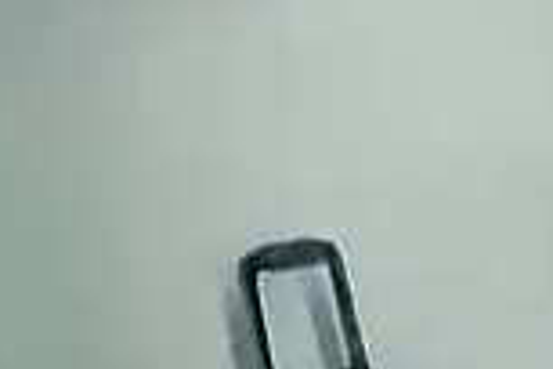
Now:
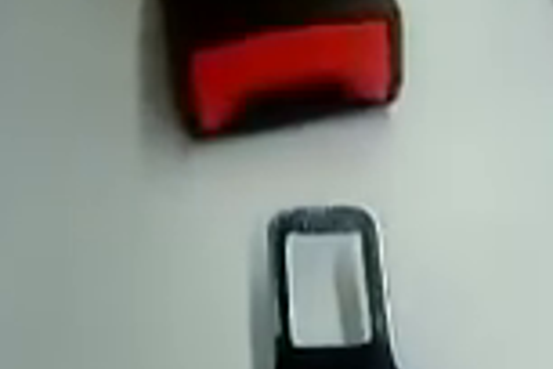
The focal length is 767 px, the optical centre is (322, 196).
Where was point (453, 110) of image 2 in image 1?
out of view
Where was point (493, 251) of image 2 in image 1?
[350, 2]
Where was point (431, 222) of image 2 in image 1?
out of view
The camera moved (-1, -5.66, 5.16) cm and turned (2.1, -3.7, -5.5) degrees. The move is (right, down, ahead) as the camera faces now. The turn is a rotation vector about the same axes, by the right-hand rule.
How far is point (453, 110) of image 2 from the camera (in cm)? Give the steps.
Same point in image 1: out of view, so can't triangulate
Depth ≈ 18.2 cm
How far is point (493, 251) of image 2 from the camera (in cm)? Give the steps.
Same point in image 1: (350, 2)
Lens distortion: small
Without the rotation = (350, 2) rotated by (-2.1, 3.7, 5.5) degrees = (416, 37)
Disparity in y = 37 - 251 = -214 px
Pixels from centre = 37 - 196 = -159 px
Depth = (focal length * move down - pixels from centre * move ahead) / disparity = (767 * (-5.66) - (-159) * 5.16) / (-214) = (-4341.22 - (-820.44)) / (-214) = -3520.78 / (-214) = 16.5 cm
